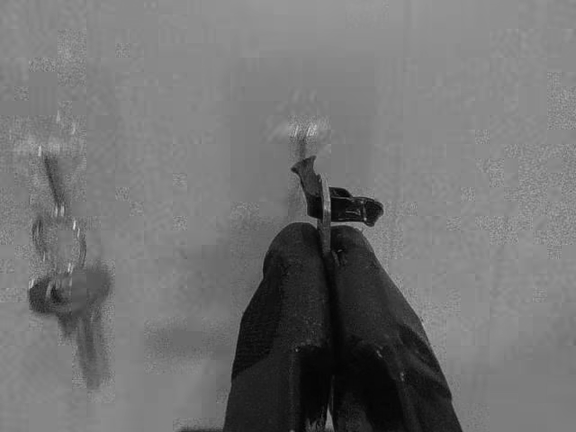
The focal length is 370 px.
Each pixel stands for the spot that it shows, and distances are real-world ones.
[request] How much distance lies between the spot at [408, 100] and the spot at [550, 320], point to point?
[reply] That's roughly 0.12m.
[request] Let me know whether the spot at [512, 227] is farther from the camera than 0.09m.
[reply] Yes
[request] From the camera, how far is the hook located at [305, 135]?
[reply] 0.13m.
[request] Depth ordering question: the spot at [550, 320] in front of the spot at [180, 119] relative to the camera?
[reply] No
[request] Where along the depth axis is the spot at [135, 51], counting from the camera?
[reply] Roughly 0.12m from the viewpoint.
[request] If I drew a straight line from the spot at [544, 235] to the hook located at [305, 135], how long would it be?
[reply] Just about 0.11m.
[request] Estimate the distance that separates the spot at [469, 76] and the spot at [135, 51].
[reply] Around 0.12m.
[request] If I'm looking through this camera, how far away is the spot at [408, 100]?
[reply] Close to 0.13m.
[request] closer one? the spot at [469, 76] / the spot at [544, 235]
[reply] That's the spot at [469, 76].
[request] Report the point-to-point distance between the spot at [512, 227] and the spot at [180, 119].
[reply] I get 0.14m.
